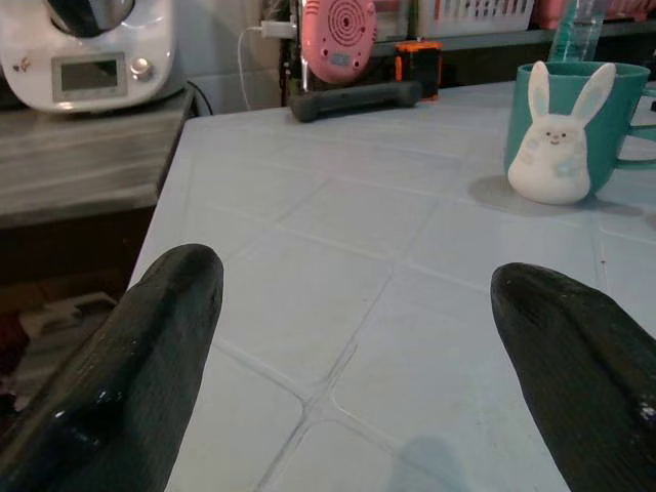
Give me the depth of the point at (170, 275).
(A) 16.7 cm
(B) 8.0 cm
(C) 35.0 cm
(B)
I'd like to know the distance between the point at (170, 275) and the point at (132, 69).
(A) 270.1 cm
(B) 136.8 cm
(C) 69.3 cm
(C)
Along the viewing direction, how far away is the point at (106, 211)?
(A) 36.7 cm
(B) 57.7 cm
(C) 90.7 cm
(A)
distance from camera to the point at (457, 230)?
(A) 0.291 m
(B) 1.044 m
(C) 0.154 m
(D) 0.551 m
(A)
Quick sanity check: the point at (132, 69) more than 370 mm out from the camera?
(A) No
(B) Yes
(B)
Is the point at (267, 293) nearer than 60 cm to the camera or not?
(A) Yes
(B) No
(A)
